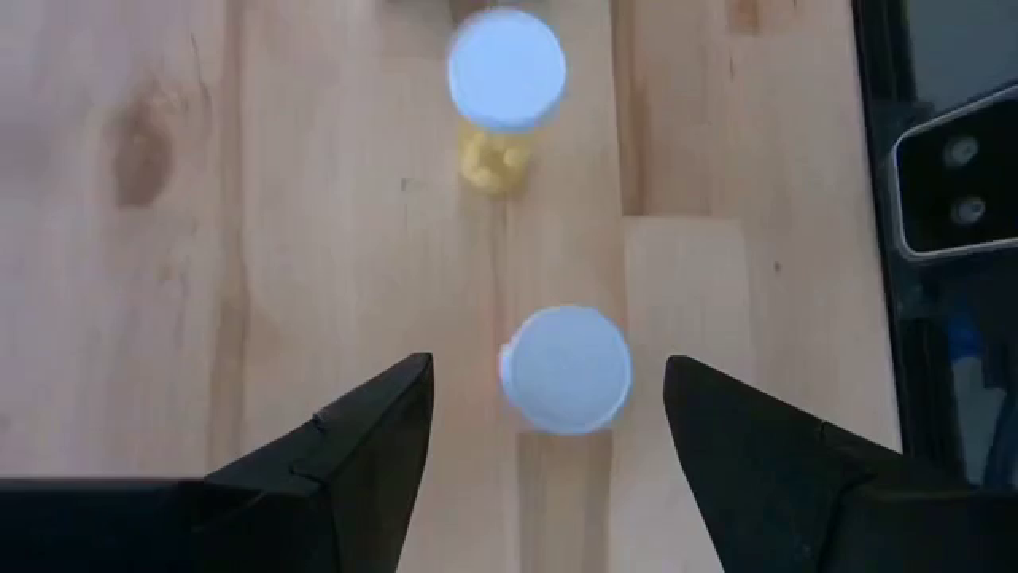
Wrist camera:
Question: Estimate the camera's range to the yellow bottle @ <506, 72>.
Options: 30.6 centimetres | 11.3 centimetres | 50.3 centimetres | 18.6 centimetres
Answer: 11.3 centimetres

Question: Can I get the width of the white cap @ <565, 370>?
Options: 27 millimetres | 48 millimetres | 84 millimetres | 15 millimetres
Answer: 27 millimetres

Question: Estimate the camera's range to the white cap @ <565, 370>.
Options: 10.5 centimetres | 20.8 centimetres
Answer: 10.5 centimetres

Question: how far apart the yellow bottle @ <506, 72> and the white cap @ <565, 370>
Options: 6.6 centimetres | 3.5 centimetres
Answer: 6.6 centimetres

